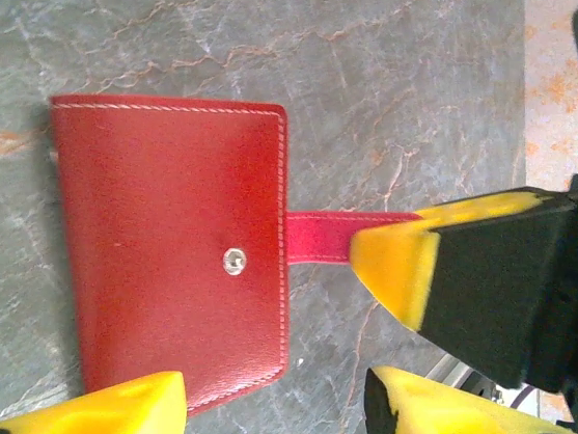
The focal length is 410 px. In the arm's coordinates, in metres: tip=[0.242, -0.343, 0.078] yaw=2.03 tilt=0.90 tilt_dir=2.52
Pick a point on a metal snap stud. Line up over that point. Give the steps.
Metal snap stud: at (234, 258)
Spot straight below the gripper: (153, 343)
Offset right in the picture ~ 0.029 m
Offset up in the picture ~ 0.025 m
Picture right, in the arm's axes = (cos(yaw), sin(yaw)) = (cos(2.03), sin(2.03)) = (-0.443, 0.896)
Picture up, in the arm's axes = (-sin(yaw), cos(yaw)) = (-0.896, -0.443)
Move = offset right * picture right + offset up * picture up = 0.029 * (-0.443, 0.896) + 0.025 * (-0.896, -0.443) = (-0.035, 0.015) m
Goal = tip + move = (0.242, -0.343) + (-0.035, 0.015) = (0.207, -0.328) m
Length of the move = sqrt((-0.035)**2 + 0.015**2) = 0.038 m
Already lined up (within 0.02 m)? 0.038 >= 0.02, so no
